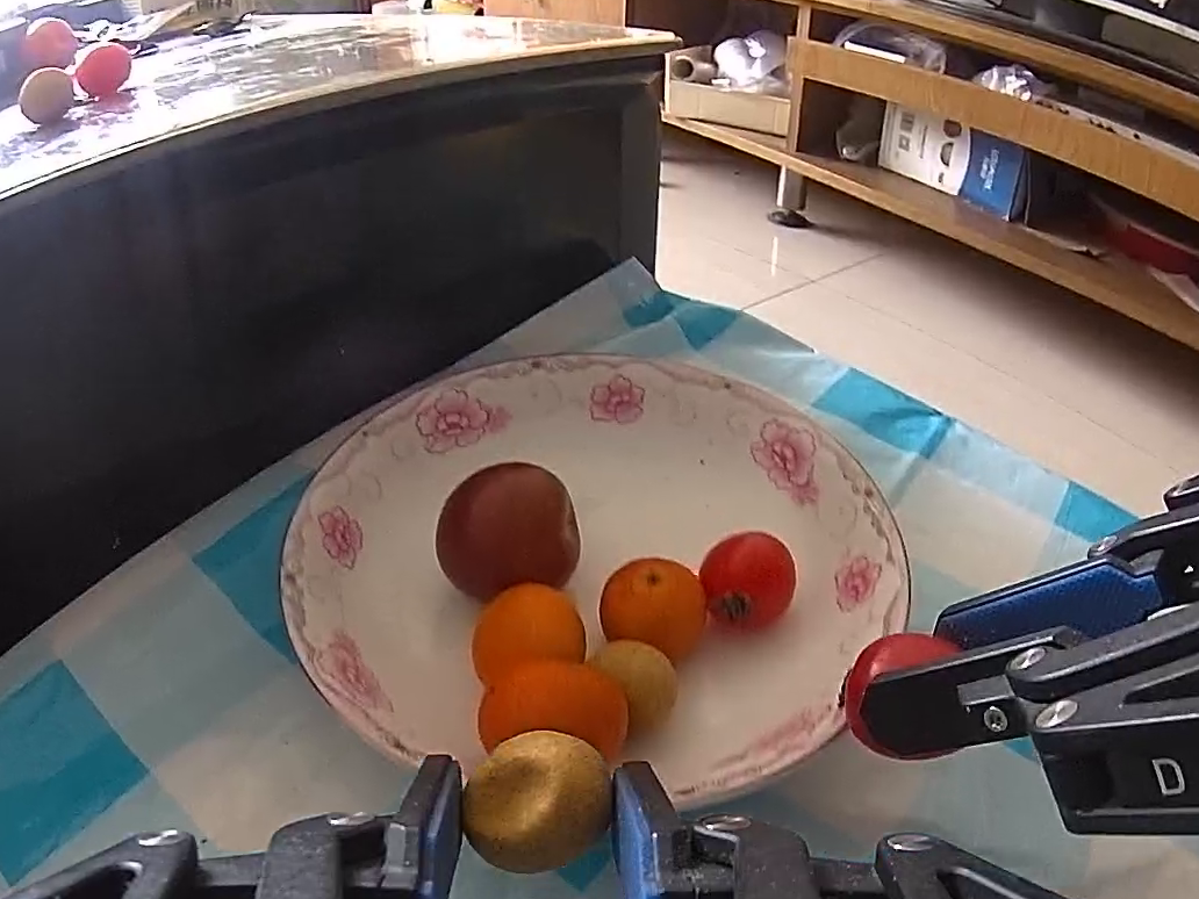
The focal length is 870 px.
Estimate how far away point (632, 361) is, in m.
0.304
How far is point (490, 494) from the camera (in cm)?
24.4
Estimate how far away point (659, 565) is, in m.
0.241
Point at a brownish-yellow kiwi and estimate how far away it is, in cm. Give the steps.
Location: (536, 800)
Opposite edges: (537, 731), (537, 872)
Apparent size = 872 - 731 = 141 px
Actual size ≈ 2.4 cm
Depth = focal length * actual size / apparent size = 870 * 2.4 / 141 = 14.8 cm
